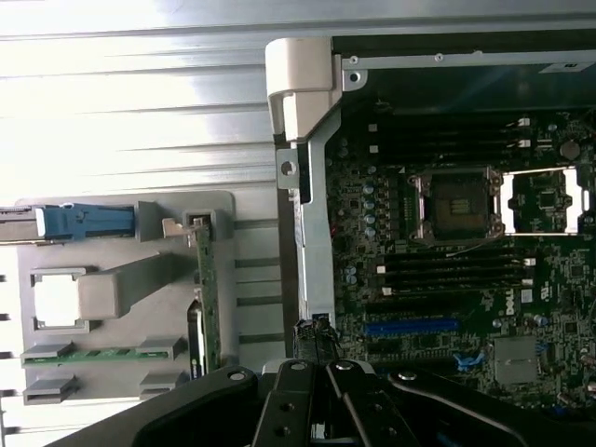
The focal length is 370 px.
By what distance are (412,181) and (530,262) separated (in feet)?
0.449

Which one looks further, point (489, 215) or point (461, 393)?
point (489, 215)

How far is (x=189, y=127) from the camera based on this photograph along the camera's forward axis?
1.221ft

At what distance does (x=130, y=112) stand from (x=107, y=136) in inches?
1.35

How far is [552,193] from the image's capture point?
1.205 feet

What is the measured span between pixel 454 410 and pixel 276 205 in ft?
0.996

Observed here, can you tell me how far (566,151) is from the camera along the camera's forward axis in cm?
36.0

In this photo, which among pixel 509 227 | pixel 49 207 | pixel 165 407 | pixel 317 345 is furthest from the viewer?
pixel 509 227

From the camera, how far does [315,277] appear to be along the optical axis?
0.693ft

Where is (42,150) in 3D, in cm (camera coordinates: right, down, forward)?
(-26.0, -7.9, 37.0)

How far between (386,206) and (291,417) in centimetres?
30.1

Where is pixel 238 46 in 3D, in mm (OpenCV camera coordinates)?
(-59, -184, 368)

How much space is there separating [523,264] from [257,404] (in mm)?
346

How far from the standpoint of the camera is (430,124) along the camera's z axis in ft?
1.174

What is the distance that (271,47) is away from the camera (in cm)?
21.1

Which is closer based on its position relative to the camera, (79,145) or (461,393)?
(461,393)

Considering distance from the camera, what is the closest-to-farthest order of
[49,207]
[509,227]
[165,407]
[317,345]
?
[165,407]
[317,345]
[49,207]
[509,227]

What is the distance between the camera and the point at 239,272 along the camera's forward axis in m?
0.380

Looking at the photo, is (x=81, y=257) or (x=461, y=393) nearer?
(x=461, y=393)

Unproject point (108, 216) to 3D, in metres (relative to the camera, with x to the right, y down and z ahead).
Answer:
(-0.148, -0.009, 0.286)

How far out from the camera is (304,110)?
21.1 centimetres

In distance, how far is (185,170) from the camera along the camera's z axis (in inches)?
14.74

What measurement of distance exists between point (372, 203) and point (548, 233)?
0.183 metres
